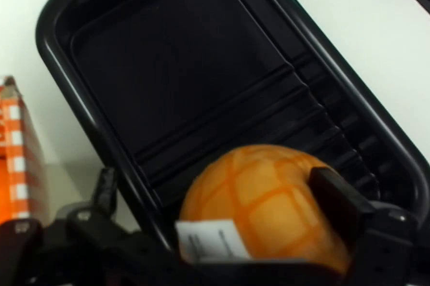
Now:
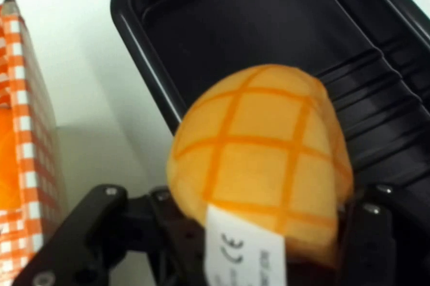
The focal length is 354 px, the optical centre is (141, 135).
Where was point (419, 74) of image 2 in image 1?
[323, 89]
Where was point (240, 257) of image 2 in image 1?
moved
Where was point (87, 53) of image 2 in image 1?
[19, 81]
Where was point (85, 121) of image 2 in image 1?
hidden
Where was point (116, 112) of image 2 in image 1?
[54, 140]
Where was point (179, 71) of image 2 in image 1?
[111, 96]
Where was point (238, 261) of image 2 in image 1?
moved
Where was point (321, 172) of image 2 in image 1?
moved
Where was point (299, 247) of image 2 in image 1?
moved
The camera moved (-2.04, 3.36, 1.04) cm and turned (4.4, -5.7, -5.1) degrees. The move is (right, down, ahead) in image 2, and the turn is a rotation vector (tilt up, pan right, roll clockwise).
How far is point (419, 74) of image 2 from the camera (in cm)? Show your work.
Same point in image 1: (323, 89)
Lens distortion: small
Without the rotation = (323, 89) rotated by (-4.4, 5.7, 5.1) degrees = (371, 133)
Shift in y = 133 − 74 = 59 px
Pixels from centre = 133 − 135 = -2 px
Depth = (focal length × move down − pixels from centre × move ahead) / shift = (354 × 3.36 − (-2) × 1.04) / 59 = (1189.44 − (-2.08)) / 59 = 1191.52 / 59 = 20.2 cm
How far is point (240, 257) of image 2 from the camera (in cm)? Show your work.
Same point in image 1: it moved, so can't triangulate
Depth by eye ≈ 8.6 cm
